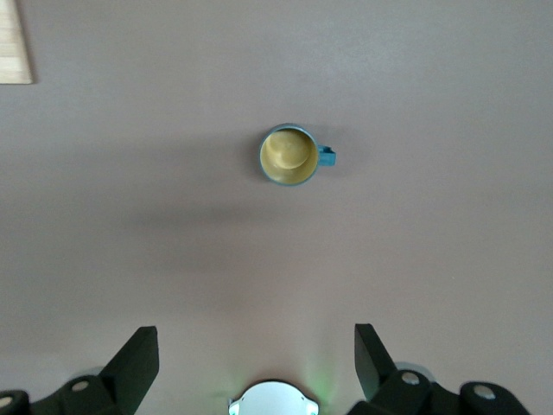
How far must I push the gripper forward so the fingertips line up with the cup @ (290,155) (mm)?

384 mm

how far is the cup @ (290,155) off the gripper centerline, left or right (mm)?

right: 34 mm

